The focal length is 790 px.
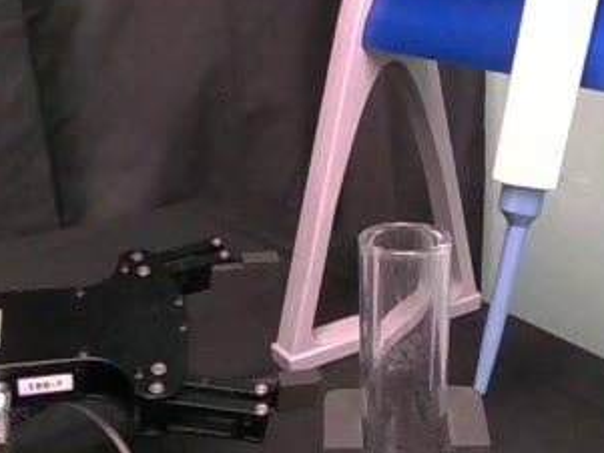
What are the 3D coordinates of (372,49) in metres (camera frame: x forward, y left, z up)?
(0.467, -0.042, 0.107)

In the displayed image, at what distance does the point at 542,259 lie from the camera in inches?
37.42

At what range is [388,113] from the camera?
88.4cm

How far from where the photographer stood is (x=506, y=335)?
560 mm

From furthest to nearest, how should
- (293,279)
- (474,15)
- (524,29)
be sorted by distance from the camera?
1. (293,279)
2. (474,15)
3. (524,29)

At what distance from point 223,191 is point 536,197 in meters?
0.53

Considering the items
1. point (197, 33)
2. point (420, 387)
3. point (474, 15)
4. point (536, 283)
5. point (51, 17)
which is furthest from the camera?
point (536, 283)

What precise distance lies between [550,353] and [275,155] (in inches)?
15.65

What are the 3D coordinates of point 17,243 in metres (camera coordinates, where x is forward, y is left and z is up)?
(0.727, 0.256, -0.014)

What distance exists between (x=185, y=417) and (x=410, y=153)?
64.5 cm

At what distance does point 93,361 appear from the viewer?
32.6 cm

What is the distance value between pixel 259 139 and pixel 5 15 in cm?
27.6

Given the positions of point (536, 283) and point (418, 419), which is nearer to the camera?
point (418, 419)

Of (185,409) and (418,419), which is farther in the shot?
(185,409)

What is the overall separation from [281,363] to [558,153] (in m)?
0.26

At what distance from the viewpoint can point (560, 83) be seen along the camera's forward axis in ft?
1.06

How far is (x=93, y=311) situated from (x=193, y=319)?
0.25 metres

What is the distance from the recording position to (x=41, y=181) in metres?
0.73

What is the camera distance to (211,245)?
0.39 metres

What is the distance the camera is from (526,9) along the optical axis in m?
0.32

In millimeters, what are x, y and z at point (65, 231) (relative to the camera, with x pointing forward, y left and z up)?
(750, 220, -4)

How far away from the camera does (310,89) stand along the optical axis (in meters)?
0.83

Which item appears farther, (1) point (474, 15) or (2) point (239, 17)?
(2) point (239, 17)
